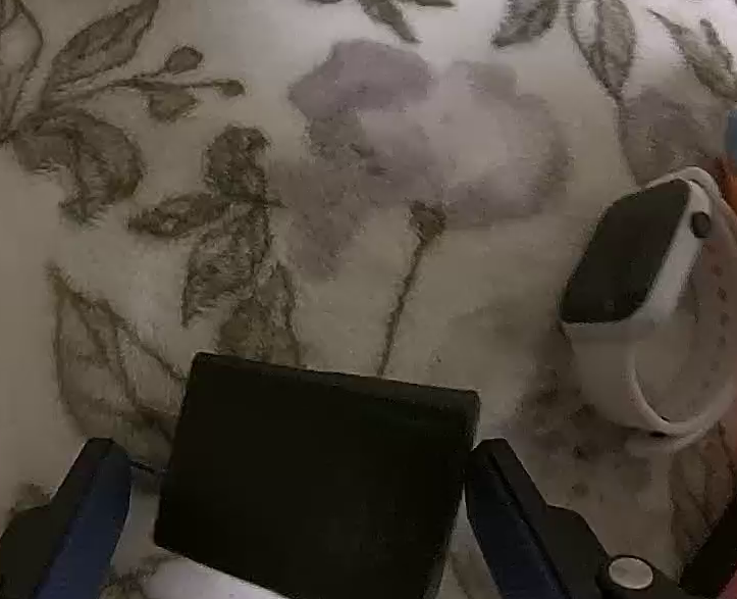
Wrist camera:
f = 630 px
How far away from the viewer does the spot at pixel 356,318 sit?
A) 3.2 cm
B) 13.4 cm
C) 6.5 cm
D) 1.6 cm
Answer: B
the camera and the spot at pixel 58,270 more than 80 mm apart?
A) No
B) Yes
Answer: B
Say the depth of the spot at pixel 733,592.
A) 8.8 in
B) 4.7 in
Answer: B
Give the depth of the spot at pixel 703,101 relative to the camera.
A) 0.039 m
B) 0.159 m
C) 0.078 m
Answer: B
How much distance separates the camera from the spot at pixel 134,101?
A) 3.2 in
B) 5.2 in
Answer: B
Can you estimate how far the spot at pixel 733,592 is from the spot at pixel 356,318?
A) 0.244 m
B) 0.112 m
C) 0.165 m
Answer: B
